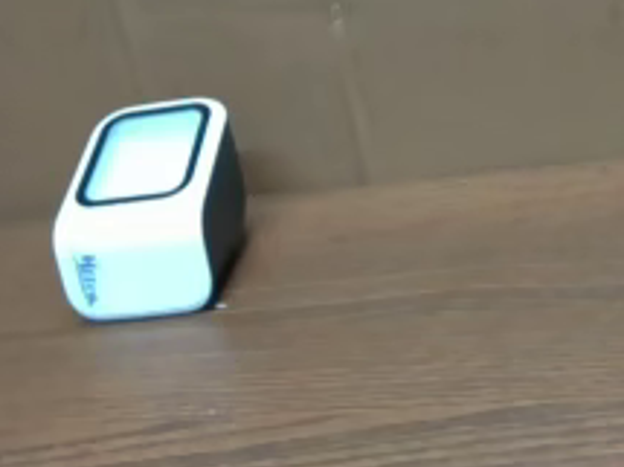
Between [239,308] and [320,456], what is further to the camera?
[239,308]

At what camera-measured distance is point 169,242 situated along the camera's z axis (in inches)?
20.51

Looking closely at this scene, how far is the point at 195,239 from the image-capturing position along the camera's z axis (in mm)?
519

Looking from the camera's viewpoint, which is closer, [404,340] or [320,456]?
[320,456]

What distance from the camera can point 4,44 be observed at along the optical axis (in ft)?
2.244

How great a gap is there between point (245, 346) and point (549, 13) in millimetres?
276

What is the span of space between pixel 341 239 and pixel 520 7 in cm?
18.2

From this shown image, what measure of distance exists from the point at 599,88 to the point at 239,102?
24.3 centimetres

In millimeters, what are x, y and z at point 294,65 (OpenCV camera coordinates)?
(-10, -113, 633)

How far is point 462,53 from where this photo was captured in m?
0.597

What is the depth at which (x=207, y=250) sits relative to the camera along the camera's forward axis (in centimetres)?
53.0

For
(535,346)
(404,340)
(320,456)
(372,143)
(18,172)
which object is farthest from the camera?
(18,172)

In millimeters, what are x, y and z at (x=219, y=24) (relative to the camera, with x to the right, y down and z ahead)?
(-60, -139, 634)

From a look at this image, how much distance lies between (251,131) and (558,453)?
0.365 metres

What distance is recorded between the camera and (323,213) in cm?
62.4

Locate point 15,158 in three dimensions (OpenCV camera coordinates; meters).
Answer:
(-0.218, -0.057, 0.728)

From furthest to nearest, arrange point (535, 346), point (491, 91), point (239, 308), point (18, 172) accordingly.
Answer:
point (18, 172) > point (491, 91) > point (239, 308) > point (535, 346)

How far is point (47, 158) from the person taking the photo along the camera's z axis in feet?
2.362

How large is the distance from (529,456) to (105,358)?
247 mm

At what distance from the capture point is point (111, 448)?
443 millimetres

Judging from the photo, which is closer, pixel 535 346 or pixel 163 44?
pixel 535 346

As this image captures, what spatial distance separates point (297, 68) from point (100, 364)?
0.238 meters

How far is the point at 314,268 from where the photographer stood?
0.558m
